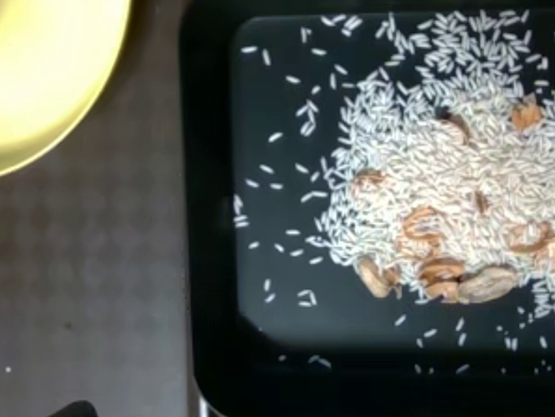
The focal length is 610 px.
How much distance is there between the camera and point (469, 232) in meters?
0.267

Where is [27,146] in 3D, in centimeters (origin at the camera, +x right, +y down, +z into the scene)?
(-11.8, -2.9, 30.1)

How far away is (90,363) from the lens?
1.028 feet

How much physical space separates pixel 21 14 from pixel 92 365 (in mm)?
173

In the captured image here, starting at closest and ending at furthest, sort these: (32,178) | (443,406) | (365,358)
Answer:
1. (443,406)
2. (365,358)
3. (32,178)

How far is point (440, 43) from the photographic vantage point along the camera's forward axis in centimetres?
26.5

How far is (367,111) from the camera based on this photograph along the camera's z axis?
274 mm

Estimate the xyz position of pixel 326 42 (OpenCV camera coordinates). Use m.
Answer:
(0.023, -0.075, 0.275)

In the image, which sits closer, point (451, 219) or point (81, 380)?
point (451, 219)

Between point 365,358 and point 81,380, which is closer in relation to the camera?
point 365,358

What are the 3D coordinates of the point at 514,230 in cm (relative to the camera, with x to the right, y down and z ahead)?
(10.7, 1.0, 26.4)

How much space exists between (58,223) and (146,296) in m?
0.056

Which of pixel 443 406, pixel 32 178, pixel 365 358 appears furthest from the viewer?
pixel 32 178

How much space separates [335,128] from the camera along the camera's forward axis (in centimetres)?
27.8

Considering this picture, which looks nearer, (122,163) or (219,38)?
(219,38)

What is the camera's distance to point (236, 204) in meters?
0.291

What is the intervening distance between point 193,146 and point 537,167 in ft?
0.497

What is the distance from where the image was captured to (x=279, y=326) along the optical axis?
0.960 ft

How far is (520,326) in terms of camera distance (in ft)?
0.885

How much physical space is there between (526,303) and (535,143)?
0.073 metres

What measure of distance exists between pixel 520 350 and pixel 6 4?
291 millimetres

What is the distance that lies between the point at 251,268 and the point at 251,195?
35 millimetres

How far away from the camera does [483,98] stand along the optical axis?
26.3 cm
